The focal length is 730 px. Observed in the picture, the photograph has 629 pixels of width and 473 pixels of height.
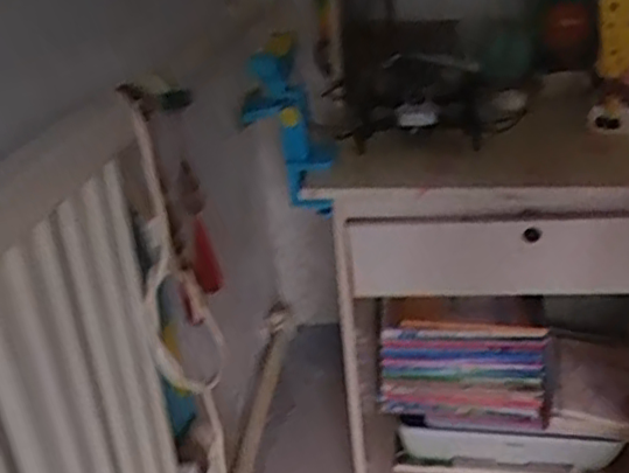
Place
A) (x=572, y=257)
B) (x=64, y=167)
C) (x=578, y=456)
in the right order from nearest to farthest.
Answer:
(x=64, y=167) < (x=572, y=257) < (x=578, y=456)

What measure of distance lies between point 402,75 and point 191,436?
63.3 centimetres

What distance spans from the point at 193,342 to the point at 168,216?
386 millimetres

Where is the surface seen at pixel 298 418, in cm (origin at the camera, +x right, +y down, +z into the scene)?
(-3.6, 40.1, 159.9)

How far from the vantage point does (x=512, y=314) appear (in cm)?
130.8

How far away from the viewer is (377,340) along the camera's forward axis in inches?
52.67

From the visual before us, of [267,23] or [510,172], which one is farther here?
[267,23]

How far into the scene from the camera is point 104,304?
764 mm

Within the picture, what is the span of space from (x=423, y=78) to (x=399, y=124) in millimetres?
177

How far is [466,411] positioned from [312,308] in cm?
44.8

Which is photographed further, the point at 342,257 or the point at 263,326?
the point at 263,326

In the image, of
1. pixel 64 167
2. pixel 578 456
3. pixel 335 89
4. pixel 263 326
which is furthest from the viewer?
pixel 263 326

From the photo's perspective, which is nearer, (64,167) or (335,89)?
(64,167)

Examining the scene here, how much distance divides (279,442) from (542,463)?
21.12 inches

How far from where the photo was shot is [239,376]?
1.49 m

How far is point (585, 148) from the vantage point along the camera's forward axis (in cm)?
103.1

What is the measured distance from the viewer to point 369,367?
1.35 metres

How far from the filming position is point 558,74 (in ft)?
3.73

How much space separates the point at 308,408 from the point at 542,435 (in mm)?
519

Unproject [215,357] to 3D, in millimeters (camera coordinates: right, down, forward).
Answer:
(-177, 217, 1298)

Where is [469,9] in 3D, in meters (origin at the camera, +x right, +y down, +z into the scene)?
(0.261, -0.381, 1.223)

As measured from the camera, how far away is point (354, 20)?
47.30 inches

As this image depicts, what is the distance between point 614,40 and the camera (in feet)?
3.28
